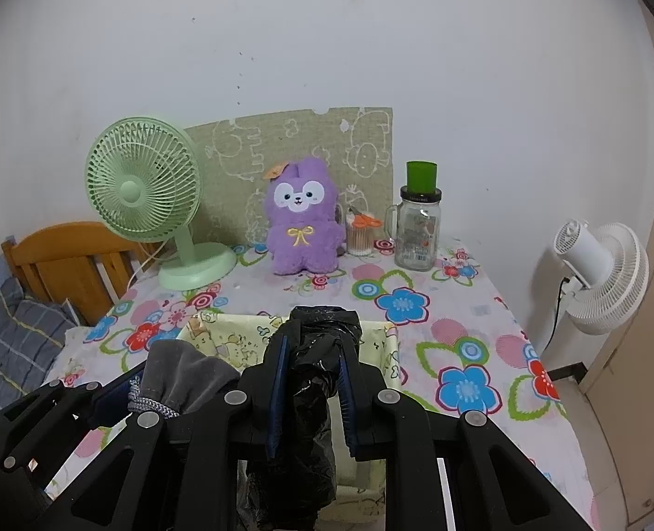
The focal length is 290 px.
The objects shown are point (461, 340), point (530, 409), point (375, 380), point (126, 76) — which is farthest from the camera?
point (126, 76)

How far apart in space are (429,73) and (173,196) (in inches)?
20.37

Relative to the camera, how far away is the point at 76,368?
29.3cm

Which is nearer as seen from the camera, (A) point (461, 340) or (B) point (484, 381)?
(B) point (484, 381)

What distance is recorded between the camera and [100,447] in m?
0.195

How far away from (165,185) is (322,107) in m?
0.325

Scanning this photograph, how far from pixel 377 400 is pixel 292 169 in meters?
0.504

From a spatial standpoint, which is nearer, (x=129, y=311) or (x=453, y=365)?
(x=453, y=365)

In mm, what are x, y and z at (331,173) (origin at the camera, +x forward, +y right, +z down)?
(560, 10, -187)

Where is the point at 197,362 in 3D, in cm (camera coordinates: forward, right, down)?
(11.0, -5.6, 4.2)

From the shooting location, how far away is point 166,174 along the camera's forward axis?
0.348m

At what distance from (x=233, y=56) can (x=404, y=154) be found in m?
0.403

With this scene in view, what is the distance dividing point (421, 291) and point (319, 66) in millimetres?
452

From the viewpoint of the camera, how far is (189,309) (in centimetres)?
42.9

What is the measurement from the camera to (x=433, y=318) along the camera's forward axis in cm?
38.1

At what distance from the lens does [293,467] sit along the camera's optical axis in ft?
0.264

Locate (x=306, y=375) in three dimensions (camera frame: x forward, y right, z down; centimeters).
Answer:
(9.8, -0.7, 4.0)

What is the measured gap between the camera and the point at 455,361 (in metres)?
0.309

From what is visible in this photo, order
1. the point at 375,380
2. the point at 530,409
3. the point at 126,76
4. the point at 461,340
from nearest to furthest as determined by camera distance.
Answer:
the point at 375,380
the point at 530,409
the point at 461,340
the point at 126,76

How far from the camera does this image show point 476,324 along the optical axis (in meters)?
0.360

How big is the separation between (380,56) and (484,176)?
333 mm

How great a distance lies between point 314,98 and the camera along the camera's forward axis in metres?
0.484

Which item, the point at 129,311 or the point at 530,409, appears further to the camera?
the point at 129,311
